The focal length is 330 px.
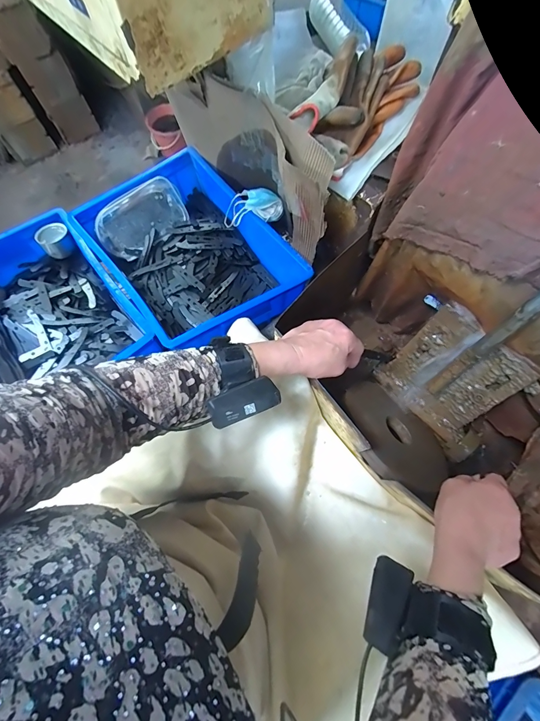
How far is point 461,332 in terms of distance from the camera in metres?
0.48

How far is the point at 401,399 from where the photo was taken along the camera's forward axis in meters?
0.58

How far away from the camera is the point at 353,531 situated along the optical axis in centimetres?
43.6

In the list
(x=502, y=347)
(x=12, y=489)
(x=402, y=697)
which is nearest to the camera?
(x=12, y=489)

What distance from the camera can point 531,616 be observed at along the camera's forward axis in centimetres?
105.6

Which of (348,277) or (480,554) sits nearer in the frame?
(480,554)

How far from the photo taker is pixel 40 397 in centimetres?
23.9

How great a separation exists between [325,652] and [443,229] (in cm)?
49.7

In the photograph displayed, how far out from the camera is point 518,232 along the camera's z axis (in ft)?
1.19

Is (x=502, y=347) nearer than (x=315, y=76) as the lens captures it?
Yes

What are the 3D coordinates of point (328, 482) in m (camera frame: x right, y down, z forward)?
(0.087, 0.183, 0.495)

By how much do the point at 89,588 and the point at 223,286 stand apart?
0.61 meters

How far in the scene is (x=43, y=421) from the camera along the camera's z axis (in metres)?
0.23

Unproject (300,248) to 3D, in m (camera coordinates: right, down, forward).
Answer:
(0.056, -0.209, 0.616)

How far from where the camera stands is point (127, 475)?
0.40 m

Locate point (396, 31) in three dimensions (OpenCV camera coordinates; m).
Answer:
(0.203, -0.526, 0.528)

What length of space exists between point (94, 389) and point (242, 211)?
50.8 cm

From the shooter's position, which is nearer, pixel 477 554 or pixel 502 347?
pixel 477 554

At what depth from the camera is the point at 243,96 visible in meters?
0.50

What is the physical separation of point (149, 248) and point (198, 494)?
55.5 cm

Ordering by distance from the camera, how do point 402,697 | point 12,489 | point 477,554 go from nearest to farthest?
point 12,489 → point 402,697 → point 477,554

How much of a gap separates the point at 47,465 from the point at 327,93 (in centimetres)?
59.0

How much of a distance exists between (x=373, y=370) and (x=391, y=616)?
37.2 centimetres
